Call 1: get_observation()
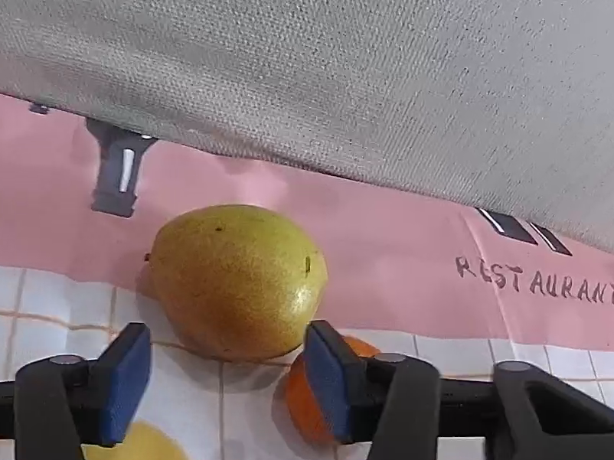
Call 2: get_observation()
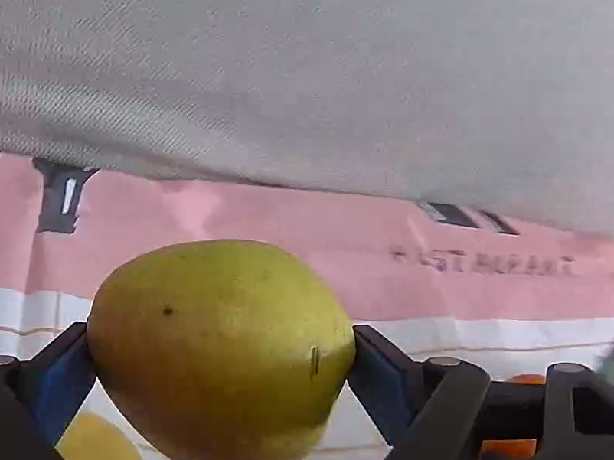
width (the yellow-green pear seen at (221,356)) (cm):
6.0
